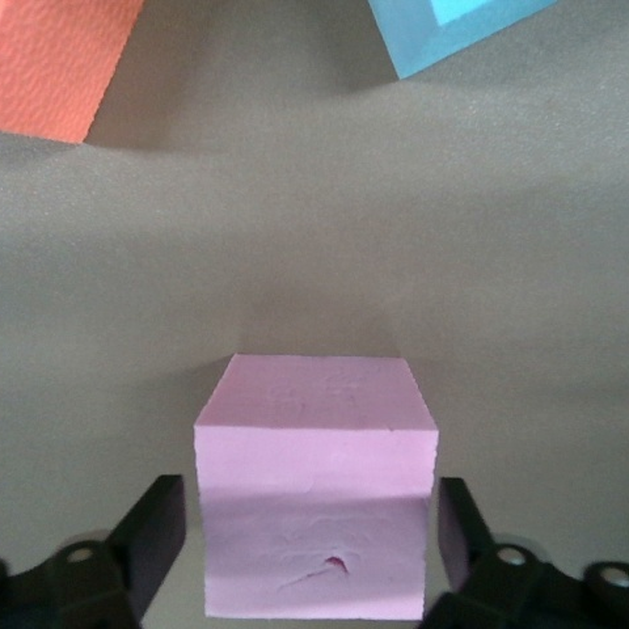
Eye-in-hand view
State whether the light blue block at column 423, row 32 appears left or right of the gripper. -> right
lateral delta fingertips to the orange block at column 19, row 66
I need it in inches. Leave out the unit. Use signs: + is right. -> -2.5
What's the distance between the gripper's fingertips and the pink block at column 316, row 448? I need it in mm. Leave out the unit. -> 47
